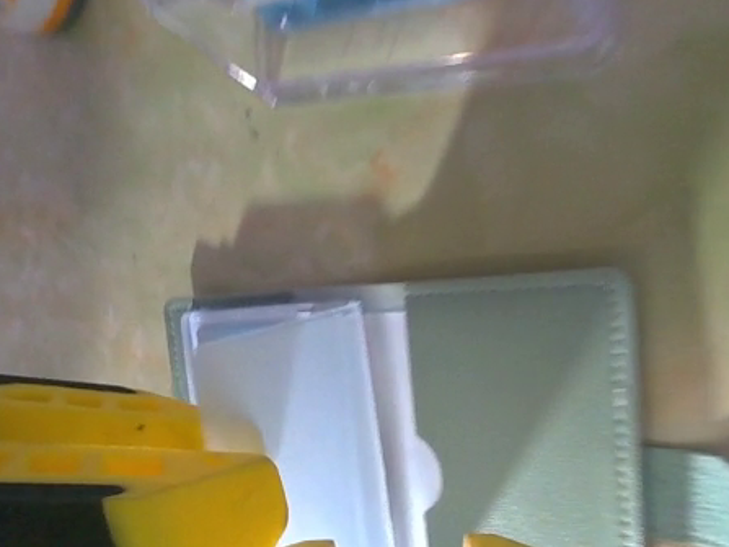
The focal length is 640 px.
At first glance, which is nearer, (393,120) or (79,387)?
(79,387)

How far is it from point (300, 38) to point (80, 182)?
12.6 cm

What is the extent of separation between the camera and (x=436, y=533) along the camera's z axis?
0.167 m

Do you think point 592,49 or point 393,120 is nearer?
point 592,49

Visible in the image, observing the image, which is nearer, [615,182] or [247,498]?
[247,498]

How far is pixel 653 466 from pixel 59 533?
0.119 metres

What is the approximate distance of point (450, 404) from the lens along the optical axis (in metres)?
0.162

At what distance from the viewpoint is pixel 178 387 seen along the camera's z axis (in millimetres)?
239

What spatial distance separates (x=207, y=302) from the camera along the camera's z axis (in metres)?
0.225

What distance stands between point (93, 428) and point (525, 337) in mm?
99

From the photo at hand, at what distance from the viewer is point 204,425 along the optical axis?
15.1cm

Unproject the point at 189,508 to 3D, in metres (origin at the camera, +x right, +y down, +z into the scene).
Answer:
(-0.028, 0.037, 0.099)

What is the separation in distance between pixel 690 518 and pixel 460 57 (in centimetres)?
12.2

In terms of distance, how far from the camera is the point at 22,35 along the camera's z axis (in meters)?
0.282

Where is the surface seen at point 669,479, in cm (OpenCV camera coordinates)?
(6.8, 4.6, 13.6)

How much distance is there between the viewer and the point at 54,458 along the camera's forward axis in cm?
10.6

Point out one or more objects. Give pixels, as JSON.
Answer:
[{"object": "clear plastic stand", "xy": [384, 25]}, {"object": "upright clear sleeves", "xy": [310, 417]}]

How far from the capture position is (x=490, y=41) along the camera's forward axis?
0.157 meters
